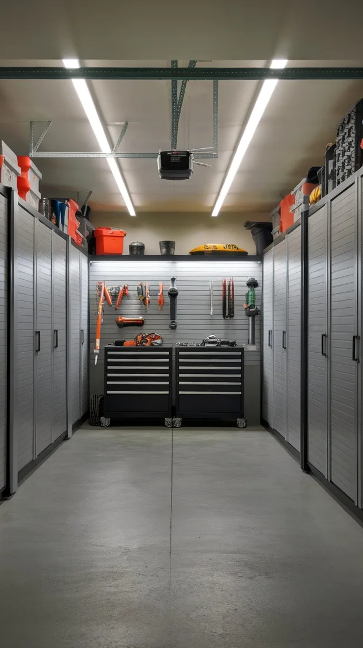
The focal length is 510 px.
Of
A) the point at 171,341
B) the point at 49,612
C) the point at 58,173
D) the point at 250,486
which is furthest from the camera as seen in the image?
the point at 171,341

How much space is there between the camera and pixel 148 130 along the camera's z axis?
15.7ft

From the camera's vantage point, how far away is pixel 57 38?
2.80 m

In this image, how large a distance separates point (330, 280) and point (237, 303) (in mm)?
3476

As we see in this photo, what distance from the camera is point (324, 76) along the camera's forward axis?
10.0ft

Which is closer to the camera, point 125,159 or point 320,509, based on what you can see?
point 320,509

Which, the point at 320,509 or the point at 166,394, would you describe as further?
the point at 166,394

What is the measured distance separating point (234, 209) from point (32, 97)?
433 cm

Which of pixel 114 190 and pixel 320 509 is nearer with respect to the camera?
pixel 320 509

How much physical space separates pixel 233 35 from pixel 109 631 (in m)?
2.95

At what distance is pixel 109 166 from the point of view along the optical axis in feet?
18.4

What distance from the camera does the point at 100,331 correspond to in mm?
7239

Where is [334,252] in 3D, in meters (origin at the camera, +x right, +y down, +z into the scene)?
(1.13, -0.53, 3.79)

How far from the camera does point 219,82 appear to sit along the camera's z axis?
12.5ft

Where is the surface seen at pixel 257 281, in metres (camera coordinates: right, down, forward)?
(1.06, -0.60, 7.16)

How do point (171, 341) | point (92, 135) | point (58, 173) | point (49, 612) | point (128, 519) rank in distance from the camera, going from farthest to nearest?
point (171, 341), point (58, 173), point (92, 135), point (128, 519), point (49, 612)

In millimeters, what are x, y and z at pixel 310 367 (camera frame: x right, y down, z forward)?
(1110, 373, 4414)

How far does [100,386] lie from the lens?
706cm

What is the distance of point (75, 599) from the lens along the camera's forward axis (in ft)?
7.37

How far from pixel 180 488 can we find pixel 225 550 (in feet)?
3.83

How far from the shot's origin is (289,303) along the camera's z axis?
205 inches

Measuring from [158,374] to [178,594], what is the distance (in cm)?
441

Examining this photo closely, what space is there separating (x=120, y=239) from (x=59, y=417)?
9.52 ft
